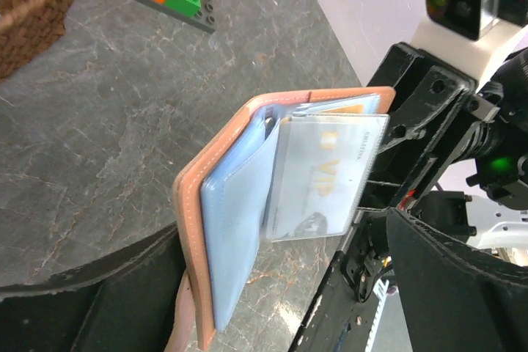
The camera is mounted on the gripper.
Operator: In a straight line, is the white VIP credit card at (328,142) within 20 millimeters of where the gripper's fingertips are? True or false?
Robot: False
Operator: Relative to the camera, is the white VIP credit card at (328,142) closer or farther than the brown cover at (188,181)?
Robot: Farther
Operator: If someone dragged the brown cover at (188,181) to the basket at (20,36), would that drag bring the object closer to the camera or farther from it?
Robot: Farther
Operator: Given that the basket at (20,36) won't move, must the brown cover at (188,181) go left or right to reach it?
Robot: Left
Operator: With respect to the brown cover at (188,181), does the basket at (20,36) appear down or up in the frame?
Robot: Up
